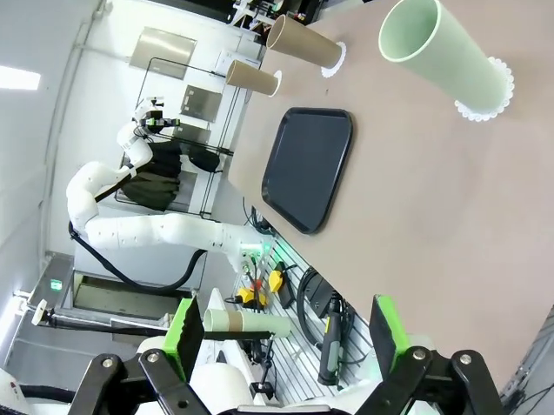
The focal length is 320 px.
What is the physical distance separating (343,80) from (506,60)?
38.3cm

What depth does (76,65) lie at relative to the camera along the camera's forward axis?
339.6 cm

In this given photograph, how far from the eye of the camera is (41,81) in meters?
2.536

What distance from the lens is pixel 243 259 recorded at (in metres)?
1.130

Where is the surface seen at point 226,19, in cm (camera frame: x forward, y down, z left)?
(400.9, -274.7, 73.4)

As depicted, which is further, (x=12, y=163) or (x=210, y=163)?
(x=210, y=163)

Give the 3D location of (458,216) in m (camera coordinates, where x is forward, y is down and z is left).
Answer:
(0.347, 0.010, -0.225)

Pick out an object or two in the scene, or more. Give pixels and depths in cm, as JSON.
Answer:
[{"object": "mint cup", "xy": [443, 54], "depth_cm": 24.3}]

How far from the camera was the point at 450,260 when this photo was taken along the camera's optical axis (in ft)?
1.132

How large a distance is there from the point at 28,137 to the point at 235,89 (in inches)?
112.91

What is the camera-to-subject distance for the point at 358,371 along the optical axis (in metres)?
0.611

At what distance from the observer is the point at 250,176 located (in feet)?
3.377

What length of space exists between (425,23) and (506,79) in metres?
0.127

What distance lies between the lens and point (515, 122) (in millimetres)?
285

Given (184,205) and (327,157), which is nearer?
(327,157)

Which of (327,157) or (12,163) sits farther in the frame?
(12,163)

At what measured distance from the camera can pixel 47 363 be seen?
2342 mm

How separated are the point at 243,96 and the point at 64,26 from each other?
8.809 feet
